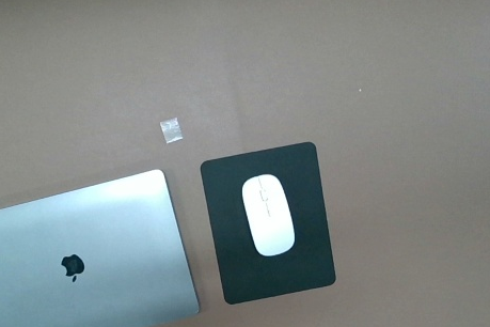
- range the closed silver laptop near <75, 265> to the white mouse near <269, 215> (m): 0.28
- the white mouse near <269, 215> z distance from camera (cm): 58
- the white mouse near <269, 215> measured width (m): 0.06
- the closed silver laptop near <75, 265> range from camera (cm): 57
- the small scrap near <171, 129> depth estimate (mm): 563
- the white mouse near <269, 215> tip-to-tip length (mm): 115
